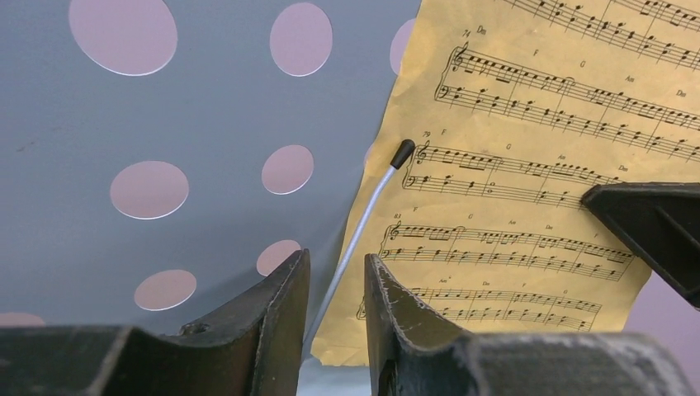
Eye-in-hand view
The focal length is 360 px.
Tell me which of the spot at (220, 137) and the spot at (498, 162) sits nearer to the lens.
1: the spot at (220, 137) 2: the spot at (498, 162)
1
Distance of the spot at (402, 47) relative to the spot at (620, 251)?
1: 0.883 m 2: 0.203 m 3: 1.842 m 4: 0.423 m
2
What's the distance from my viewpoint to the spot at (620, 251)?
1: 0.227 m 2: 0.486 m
1
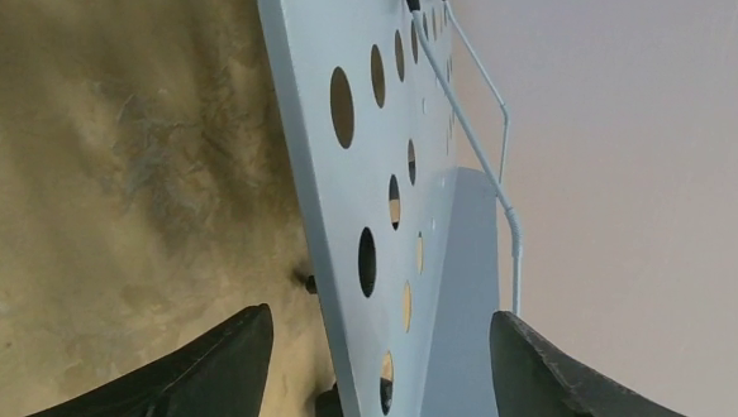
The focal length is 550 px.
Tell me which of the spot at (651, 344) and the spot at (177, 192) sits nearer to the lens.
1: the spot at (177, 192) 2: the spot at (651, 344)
1
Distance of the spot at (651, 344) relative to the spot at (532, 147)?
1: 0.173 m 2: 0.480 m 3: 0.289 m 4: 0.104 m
3
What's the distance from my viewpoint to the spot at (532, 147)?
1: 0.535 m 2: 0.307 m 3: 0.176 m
1
